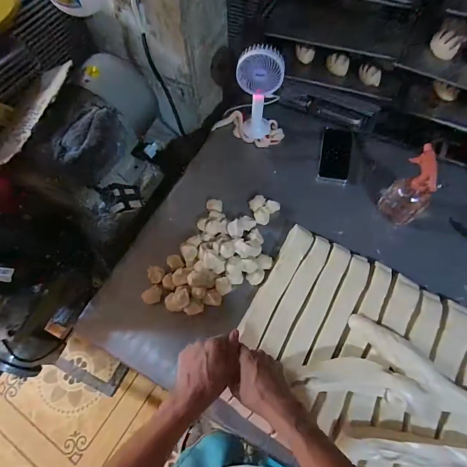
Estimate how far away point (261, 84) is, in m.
0.738
